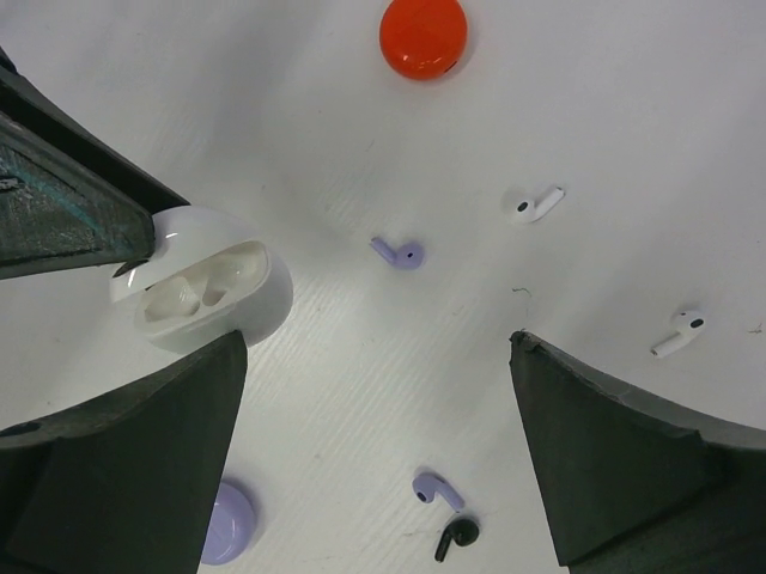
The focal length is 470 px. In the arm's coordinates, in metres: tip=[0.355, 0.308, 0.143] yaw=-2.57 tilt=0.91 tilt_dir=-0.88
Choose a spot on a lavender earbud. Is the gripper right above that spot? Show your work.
Lavender earbud: pixel (408, 257)
Where the gripper would land: (412, 318)
Offset right in the picture ~ -0.001 m
Offset up in the picture ~ 0.035 m
Picture right, in the arm's axes = (cos(yaw), sin(yaw)) = (cos(-2.57), sin(-2.57)) = (-0.841, -0.541)
Picture up, in the arm's axes = (-sin(yaw), cos(yaw)) = (0.541, -0.841)
Move = offset right * picture right + offset up * picture up = -0.001 * (-0.841, -0.541) + 0.035 * (0.541, -0.841) = (0.020, -0.029) m
New position = tip + move = (0.355, 0.308) + (0.020, -0.029) = (0.375, 0.279) m
Length of the move = sqrt(0.020**2 + (-0.029)**2) = 0.035 m
Lined up (within 0.02 m)? 0.035 >= 0.02, so no
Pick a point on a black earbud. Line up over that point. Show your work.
Black earbud: pixel (461, 531)
Where the gripper would land: (412, 318)
Offset right in the picture ~ 0.028 m
Offset up in the picture ~ -0.124 m
Picture right, in the arm's axes = (cos(yaw), sin(yaw)) = (cos(-2.57), sin(-2.57)) = (-0.841, -0.541)
Picture up, in the arm's axes = (-sin(yaw), cos(yaw)) = (0.541, -0.841)
Move = offset right * picture right + offset up * picture up = 0.028 * (-0.841, -0.541) + (-0.124) * (0.541, -0.841) = (-0.091, 0.089) m
New position = tip + move = (0.355, 0.308) + (-0.091, 0.089) = (0.264, 0.397) m
Length of the move = sqrt((-0.091)**2 + 0.089**2) = 0.127 m
Already lined up (within 0.02 m)? 0.127 >= 0.02, so no
